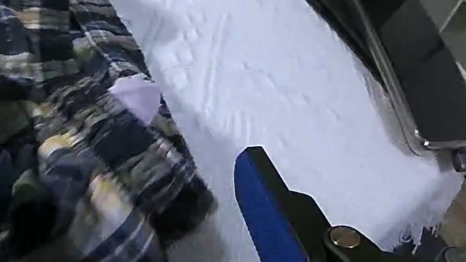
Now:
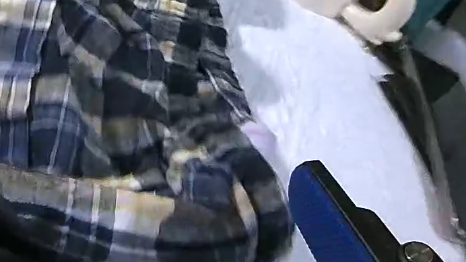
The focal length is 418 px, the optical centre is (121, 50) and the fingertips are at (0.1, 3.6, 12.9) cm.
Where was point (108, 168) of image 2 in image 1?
out of view
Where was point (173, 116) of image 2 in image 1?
[47, 88]
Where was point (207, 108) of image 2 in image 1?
[84, 68]
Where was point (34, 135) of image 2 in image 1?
out of view
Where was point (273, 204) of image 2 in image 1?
[157, 173]
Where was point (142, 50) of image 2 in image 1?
[1, 25]
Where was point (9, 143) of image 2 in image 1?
out of view
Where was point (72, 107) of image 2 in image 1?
out of view
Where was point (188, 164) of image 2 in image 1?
[50, 159]
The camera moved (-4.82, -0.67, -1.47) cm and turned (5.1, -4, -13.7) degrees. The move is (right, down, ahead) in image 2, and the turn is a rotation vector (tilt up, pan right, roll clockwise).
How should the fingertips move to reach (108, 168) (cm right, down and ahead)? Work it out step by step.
Match in image 1: out of view, so can't triangulate
Estimated depth ≈ 15.0 cm
Right of the camera ≈ -0.5 cm
Down from the camera ≈ 4.4 cm
From the fingertips = (right, down, depth) - fingertips = (-0.5, 4.4, 15.0) - (0.1, 3.6, 12.9) = (-0.6, 0.8, 2.1) cm
If I closed now, would that point be between the fingertips? no
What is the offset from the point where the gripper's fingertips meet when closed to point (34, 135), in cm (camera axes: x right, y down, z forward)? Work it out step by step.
Match in image 1: out of view, so can't triangulate
Estimated depth ≈ 14.5 cm
Right of the camera = (x - centre x) × depth / focal length = (34 - 121) × 14.5 / 418 = -3.0 cm
Down from the camera = (y - centre y) × depth / focal length = (135 - 50) × 14.5 / 418 = 2.9 cm
From the fingertips = (right, down, depth) - fingertips = (-3.0, 2.9, 14.5) - (0.1, 3.6, 12.9) = (-3.1, -0.7, 1.6) cm
If I closed now, would that point be between the fingertips? no
